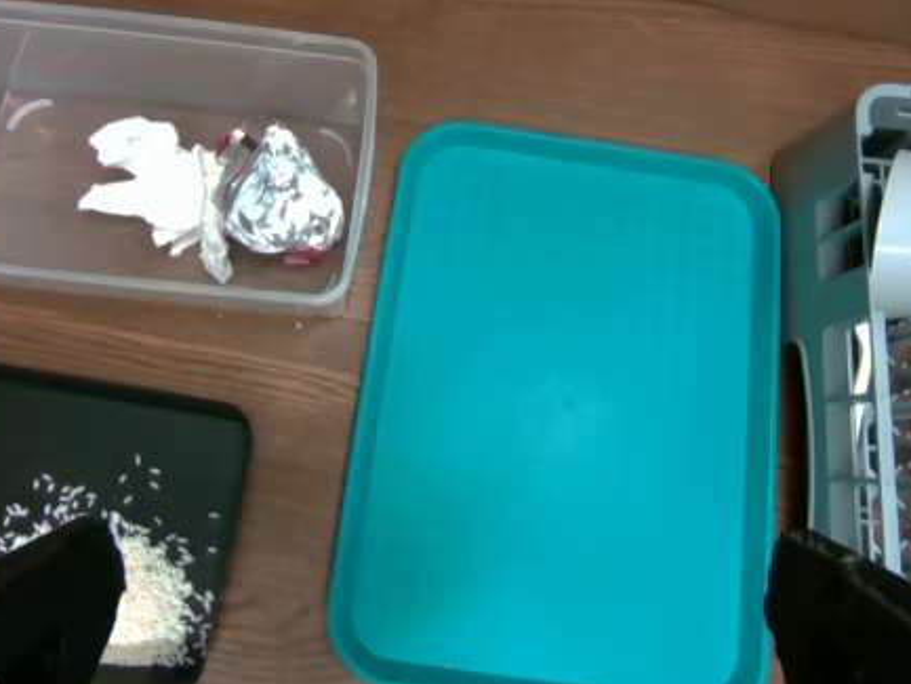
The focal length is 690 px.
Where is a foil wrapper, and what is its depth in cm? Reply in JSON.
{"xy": [282, 203], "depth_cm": 48.8}
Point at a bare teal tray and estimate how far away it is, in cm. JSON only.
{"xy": [554, 548], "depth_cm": 48.6}
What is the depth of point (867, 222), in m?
0.45
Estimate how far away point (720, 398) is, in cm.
51.9
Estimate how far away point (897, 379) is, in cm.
51.4
